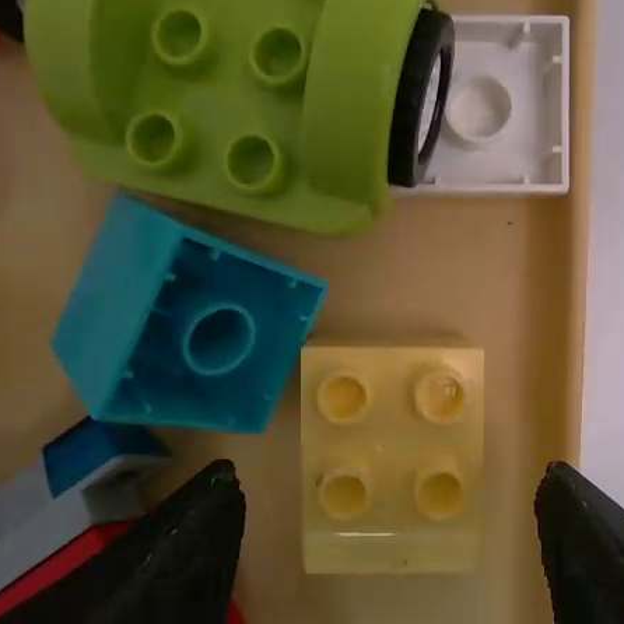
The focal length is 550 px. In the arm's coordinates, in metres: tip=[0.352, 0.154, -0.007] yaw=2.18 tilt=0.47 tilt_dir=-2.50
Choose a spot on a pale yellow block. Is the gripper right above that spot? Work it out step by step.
Pale yellow block: at (393, 435)
Going straight down, the gripper lands at: (388, 489)
Error right in the image ≈ 0.001 m
Error up in the image ≈ 0.009 m
Image right, in the arm's axes = (cos(yaw), sin(yaw)) = (cos(2.18), sin(2.18)) = (-0.572, 0.820)
Image up, in the arm's axes = (-sin(yaw), cos(yaw)) = (-0.820, -0.572)
Move = error right * image right + error up * image up = 0.001 * (-0.572, 0.820) + 0.009 * (-0.820, -0.572) = (-0.008, -0.004) m
New position = tip + move = (0.352, 0.154) + (-0.008, -0.004) = (0.344, 0.150) m
Distance to move = sqrt((-0.008)^2 + (-0.004)^2) = 0.009 m
Lined up (within 0.02 m)? 0.009 < 0.02, so yes
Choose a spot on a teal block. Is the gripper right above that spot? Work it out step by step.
Teal block: at (119, 318)
Going straight down, the gripper lands at: (388, 489)
Error right in the image ≈ -0.042 m
Error up in the image ≈ 0.031 m
Image right, in the arm's axes = (cos(yaw), sin(yaw)) = (cos(2.18), sin(2.18)) = (-0.572, 0.820)
Image up, in the arm's axes = (-sin(yaw), cos(yaw)) = (-0.820, -0.572)
Move = error right * image right + error up * image up = -0.042 * (-0.572, 0.820) + 0.031 * (-0.820, -0.572) = (-0.001, -0.052) m
New position = tip + move = (0.352, 0.154) + (-0.001, -0.052) = (0.351, 0.102) m
Distance to move = sqrt((-0.001)^2 + (-0.052)^2) = 0.052 m
Lined up (within 0.02 m)? 0.052 >= 0.02, so no
